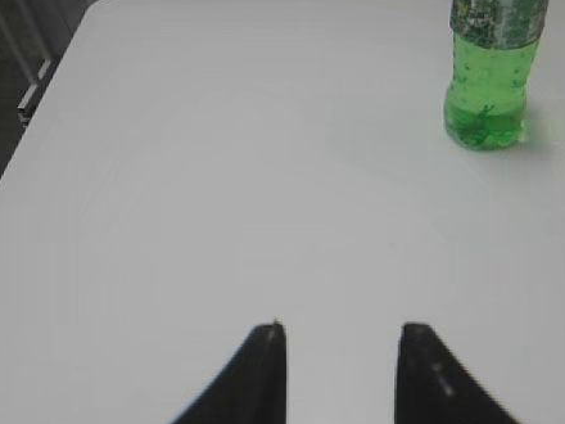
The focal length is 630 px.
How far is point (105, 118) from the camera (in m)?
0.51
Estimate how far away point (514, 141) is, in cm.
47.6
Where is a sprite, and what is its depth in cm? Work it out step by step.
Position in the image: (492, 43)
Edges: (450, 22), (539, 35)
Apparent span = sqrt((539 - 450)^2 + (35 - 22)^2) = 90 px
Real span ≈ 5.7 cm
Depth = focal length * real span / apparent span = 630 * 5.7 / 90 = 39.9 cm
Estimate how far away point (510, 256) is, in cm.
40.8
